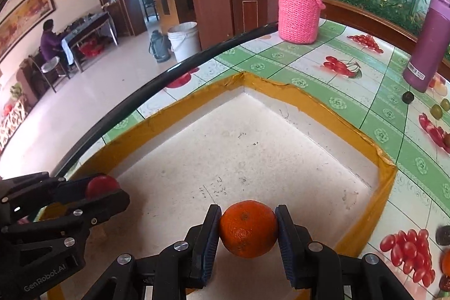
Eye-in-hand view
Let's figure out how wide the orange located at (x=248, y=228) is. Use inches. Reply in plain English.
The orange located at (x=248, y=228) measures 1.3 in across.
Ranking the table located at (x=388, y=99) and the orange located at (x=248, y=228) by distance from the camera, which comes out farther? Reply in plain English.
Comparing the table located at (x=388, y=99) with the orange located at (x=248, y=228), the object at greater depth is the table.
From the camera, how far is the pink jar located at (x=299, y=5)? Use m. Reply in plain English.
Looking through the camera, the pink jar located at (x=299, y=5) is about 0.232 m away.
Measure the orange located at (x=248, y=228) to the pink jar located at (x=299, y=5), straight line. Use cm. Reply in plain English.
Measured point to point, the orange located at (x=248, y=228) and the pink jar located at (x=299, y=5) are 33.4 cm apart.
